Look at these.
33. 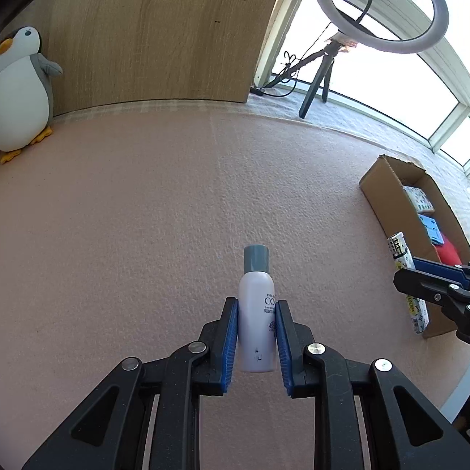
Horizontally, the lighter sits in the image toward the right.
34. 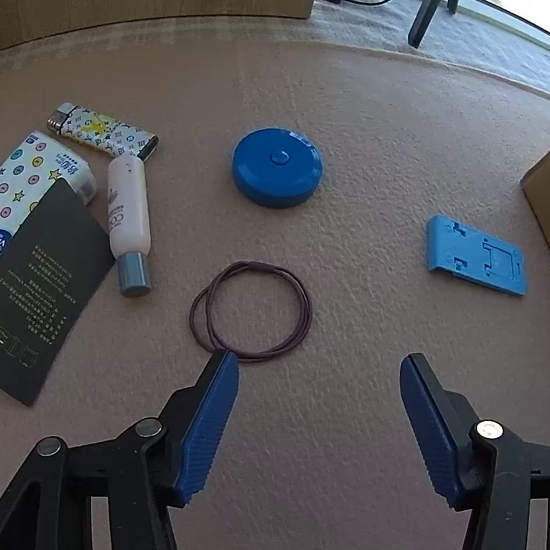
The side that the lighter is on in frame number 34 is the left.
